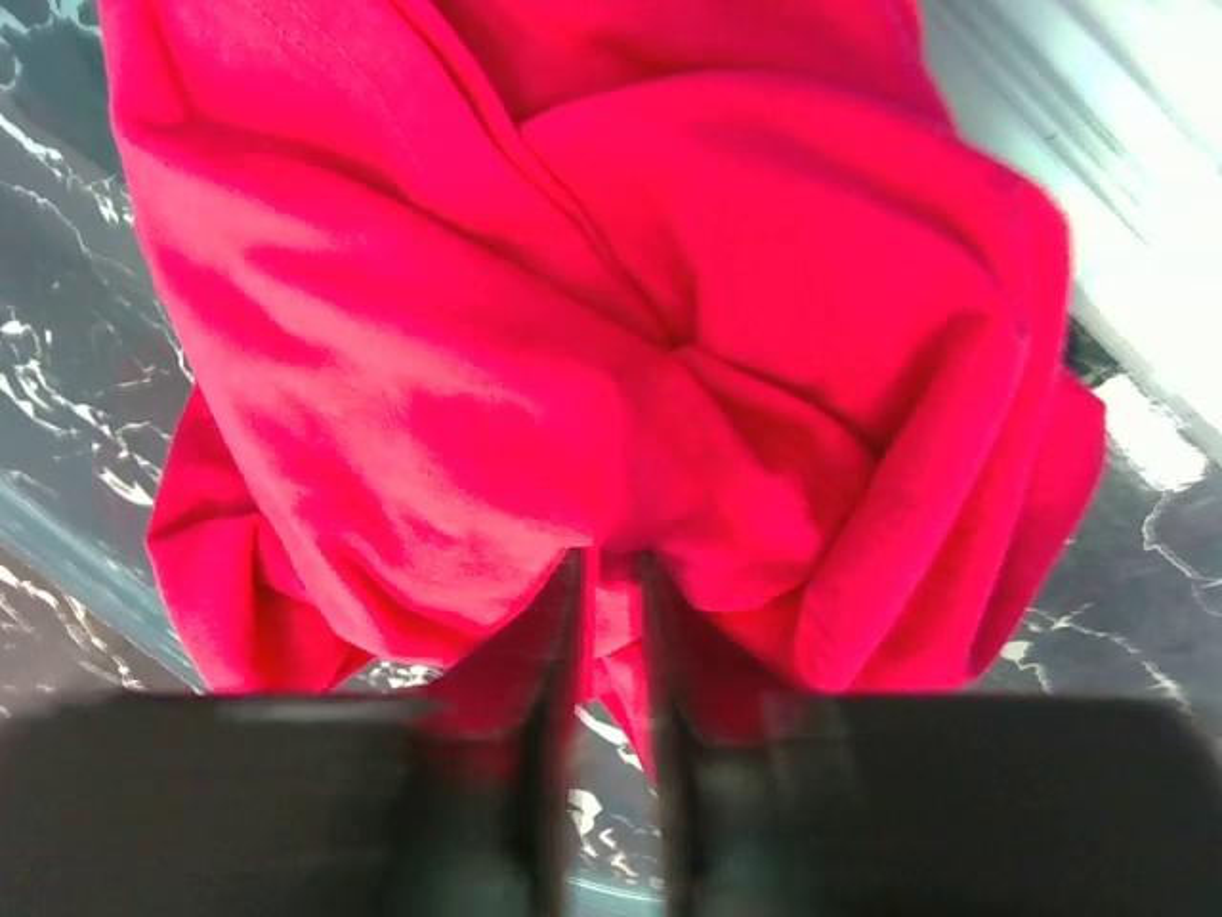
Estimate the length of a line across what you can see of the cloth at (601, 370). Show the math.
True size ≈ 17.6 cm
Edge pixels: (195, 370), (1066, 370)
Size in pixels = 1066 − 195 = 871 px
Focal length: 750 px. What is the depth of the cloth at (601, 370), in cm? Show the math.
Distance = focal length × true size ÷ size in pixels = 750 × 17.6 ÷ 871 = 15.2 cm
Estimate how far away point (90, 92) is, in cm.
20.5
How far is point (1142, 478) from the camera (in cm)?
16.7
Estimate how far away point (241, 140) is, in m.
0.147
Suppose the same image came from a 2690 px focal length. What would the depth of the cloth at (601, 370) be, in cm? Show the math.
Distance = focal length × true size ÷ size in pixels = 2690 × 17.6 ÷ 871 = 54.4 cm
